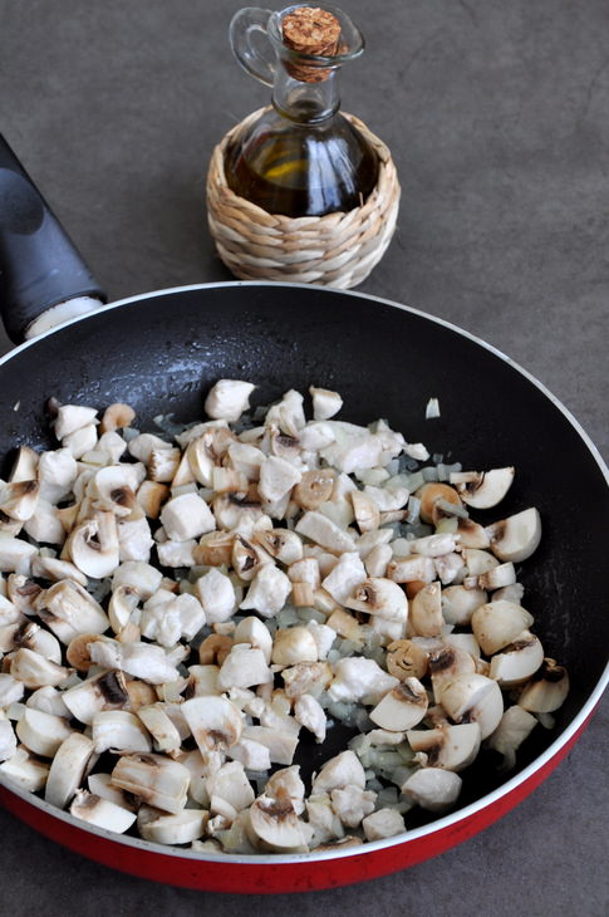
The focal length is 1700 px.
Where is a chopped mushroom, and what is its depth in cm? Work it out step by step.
Location: (433, 788)
Endpoints: (402, 786), (460, 789)
Apparent size = √((460 − 402)² + (789 − 786)²) = 58 px
Real size ≈ 2.3 cm
Depth = focal length × real size / apparent size = 1700 × 2.3 / 58 = 67.4 cm
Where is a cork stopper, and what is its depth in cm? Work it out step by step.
Location: (310, 40)
Endpoints: (310, 6), (312, 82)
Apparent size = √((312 − 310)² + (82 − 6)²) = 76 px
Real size ≈ 3.5 cm
Depth = focal length × real size / apparent size = 1700 × 3.5 / 76 = 78.3 cm
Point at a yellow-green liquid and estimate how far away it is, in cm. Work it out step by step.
Location: (303, 167)
Endpoints: (225, 165), (377, 168)
Apparent size = √((377 − 225)² + (168 − 165)²) = 152 px
Real size ≈ 7.6 cm
Depth = focal length × real size / apparent size = 1700 × 7.6 / 152 = 85.0 cm
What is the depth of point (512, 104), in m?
1.03
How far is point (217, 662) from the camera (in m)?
0.74
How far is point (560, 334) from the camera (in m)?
0.92
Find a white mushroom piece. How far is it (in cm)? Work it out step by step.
Location: (68, 769)
Endpoints: (53, 804), (82, 735)
Apparent size = √((82 − 53)² + (804 − 735)²) = 75 px
Real size ≈ 3.0 cm
Depth = focal length × real size / apparent size = 1700 × 3.0 / 75 = 68.0 cm
